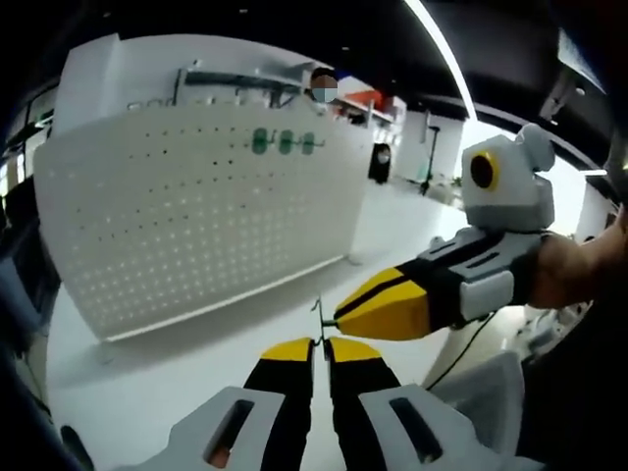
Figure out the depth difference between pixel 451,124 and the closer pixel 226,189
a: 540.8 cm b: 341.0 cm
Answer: b
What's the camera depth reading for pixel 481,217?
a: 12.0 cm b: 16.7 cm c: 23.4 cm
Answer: a
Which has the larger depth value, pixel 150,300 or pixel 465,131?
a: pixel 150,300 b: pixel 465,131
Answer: b
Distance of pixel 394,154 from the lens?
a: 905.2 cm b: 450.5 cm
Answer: b
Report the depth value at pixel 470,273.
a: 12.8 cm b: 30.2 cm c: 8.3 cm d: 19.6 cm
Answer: c
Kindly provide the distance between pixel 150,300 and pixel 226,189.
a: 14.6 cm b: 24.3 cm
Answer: b
